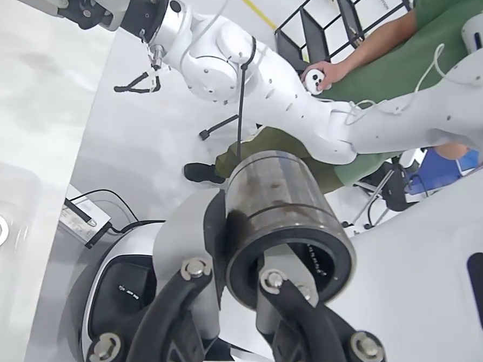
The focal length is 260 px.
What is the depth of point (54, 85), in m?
0.40
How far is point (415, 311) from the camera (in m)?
0.27
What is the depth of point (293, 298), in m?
0.09
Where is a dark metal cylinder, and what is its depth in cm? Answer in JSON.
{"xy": [276, 203], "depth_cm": 11.3}
